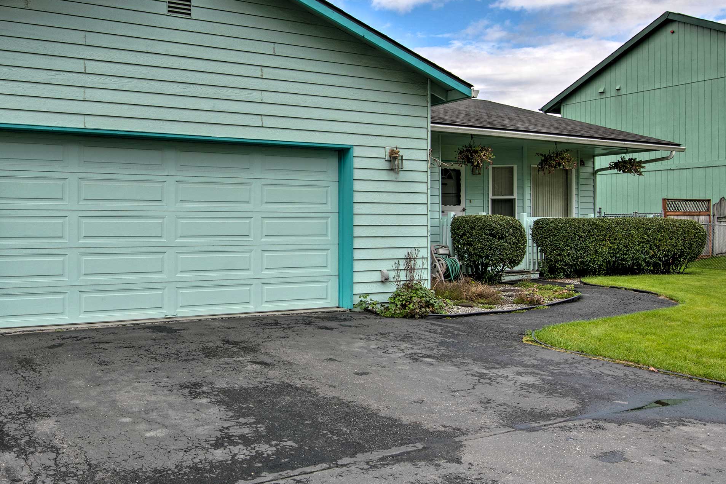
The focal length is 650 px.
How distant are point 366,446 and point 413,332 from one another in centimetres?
406

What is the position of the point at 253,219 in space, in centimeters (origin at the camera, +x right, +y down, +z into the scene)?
(-150, -31, 868)

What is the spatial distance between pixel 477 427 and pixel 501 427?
0.16m

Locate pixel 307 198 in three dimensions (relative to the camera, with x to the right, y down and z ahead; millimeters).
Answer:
(-820, -610, 9202)

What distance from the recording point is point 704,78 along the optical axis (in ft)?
77.3

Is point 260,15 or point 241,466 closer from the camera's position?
point 241,466

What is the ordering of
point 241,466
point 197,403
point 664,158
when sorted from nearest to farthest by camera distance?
point 241,466
point 197,403
point 664,158

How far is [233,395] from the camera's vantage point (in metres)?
5.00

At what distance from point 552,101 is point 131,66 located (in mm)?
22705

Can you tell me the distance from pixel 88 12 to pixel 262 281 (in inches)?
160

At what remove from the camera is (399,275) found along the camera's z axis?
1001cm

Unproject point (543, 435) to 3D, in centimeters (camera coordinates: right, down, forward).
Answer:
(111, 125, 462)

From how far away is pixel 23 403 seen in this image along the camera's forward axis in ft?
14.5

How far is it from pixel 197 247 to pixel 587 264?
9558 millimetres

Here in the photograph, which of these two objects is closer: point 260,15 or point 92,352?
point 92,352

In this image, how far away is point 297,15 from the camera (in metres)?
8.84

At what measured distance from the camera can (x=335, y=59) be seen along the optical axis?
30.3ft

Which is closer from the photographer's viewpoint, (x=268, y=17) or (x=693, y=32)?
(x=268, y=17)

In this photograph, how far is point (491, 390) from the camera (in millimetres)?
5722

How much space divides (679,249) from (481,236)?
243 inches

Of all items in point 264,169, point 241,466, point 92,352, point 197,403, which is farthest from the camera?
point 264,169

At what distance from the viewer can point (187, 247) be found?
8.12 meters

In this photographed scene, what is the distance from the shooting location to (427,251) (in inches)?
407
